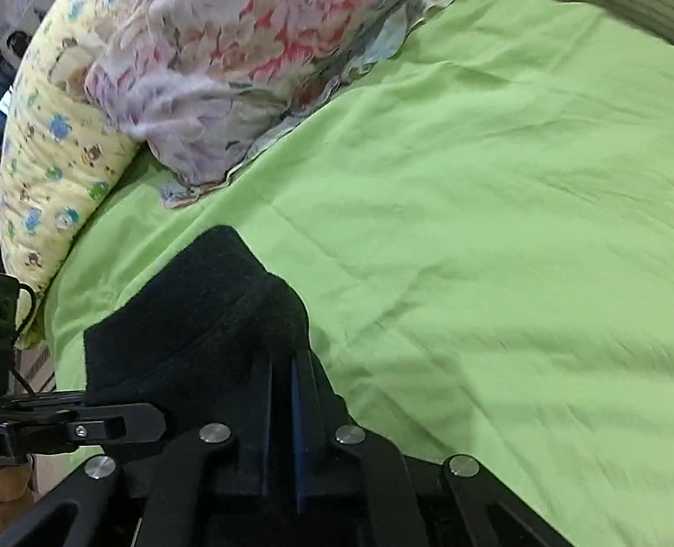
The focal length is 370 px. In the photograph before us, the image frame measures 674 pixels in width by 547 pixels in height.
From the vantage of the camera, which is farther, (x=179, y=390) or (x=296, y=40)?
(x=296, y=40)

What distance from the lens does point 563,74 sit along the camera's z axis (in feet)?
0.641

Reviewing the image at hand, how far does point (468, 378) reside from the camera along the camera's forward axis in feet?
0.626

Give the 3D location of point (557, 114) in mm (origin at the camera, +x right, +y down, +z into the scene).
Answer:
(149, -100, 196)

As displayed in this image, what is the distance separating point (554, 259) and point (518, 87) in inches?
5.02

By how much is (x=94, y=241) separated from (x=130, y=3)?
32.1 centimetres

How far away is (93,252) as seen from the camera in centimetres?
40.6

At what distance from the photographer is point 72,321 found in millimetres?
414

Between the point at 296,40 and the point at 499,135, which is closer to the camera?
the point at 499,135

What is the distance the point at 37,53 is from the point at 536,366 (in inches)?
26.72

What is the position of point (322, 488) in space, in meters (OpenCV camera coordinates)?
(-0.002, 0.043, 0.066)

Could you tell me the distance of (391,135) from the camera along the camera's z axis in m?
0.273

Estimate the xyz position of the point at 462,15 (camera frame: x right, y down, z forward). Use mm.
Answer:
(122, -225, 260)

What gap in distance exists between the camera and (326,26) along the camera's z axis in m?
0.293

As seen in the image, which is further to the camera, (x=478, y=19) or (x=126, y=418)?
(x=478, y=19)

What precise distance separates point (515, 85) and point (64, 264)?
0.565 m

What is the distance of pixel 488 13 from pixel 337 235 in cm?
23.9

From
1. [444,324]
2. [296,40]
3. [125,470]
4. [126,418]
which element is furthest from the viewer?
[296,40]

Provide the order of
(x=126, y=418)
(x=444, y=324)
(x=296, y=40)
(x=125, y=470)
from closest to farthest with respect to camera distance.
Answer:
(x=125, y=470) → (x=126, y=418) → (x=444, y=324) → (x=296, y=40)

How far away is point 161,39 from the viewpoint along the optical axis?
11.81 inches

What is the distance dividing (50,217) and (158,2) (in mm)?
313

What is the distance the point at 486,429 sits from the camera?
17.4 centimetres

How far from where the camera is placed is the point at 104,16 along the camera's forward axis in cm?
32.2
